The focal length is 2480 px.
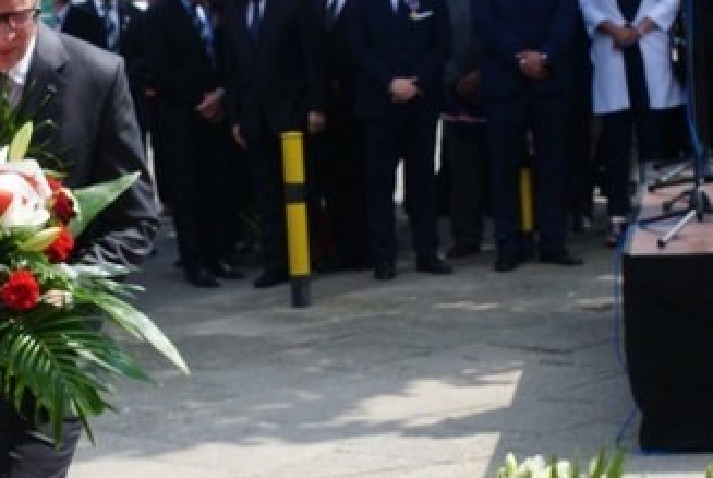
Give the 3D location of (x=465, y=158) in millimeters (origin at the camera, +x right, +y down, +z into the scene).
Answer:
(703, -521, 16052)

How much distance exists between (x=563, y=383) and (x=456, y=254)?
4725 mm

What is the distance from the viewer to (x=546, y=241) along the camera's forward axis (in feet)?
50.3

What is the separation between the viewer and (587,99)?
619 inches

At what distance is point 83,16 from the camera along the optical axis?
56.4 ft

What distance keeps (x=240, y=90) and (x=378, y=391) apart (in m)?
4.65

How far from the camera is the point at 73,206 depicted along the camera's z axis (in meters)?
5.70

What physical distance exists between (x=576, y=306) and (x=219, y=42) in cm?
360

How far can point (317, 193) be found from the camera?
1602cm

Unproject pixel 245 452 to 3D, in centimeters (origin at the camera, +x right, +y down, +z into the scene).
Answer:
(-46, 88, 1018)

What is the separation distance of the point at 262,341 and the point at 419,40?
2894 millimetres

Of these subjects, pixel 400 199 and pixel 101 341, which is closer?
pixel 101 341

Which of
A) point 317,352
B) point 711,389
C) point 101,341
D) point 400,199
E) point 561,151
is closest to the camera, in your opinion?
point 101,341

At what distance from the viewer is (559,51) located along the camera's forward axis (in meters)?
15.2

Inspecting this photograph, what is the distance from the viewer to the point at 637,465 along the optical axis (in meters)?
9.55

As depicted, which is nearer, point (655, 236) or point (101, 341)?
point (101, 341)

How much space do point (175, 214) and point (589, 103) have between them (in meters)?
2.75

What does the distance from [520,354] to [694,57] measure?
2.08 m

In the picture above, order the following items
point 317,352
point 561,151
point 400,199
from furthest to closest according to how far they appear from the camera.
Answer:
1. point 400,199
2. point 561,151
3. point 317,352

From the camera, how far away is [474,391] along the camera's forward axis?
11.3 meters

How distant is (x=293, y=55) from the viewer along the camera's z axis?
50.5 feet

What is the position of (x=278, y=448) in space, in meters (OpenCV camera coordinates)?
(-0.32, 0.86, 10.22)

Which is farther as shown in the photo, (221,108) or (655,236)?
(221,108)
